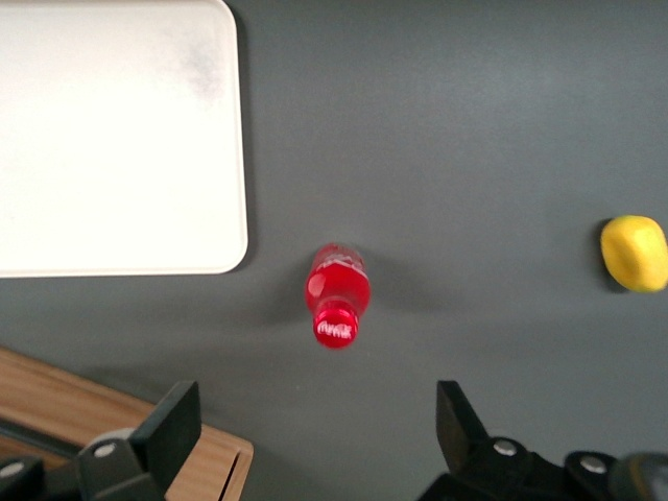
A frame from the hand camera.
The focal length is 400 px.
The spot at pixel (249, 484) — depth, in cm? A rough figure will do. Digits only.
46
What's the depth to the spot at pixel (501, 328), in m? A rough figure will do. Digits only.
0.43
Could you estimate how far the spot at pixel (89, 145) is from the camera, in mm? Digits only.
397
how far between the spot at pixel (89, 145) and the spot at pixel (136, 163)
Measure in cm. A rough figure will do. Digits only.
5
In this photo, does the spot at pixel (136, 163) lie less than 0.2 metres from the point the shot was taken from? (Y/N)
N
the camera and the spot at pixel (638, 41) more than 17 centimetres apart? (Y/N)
Y
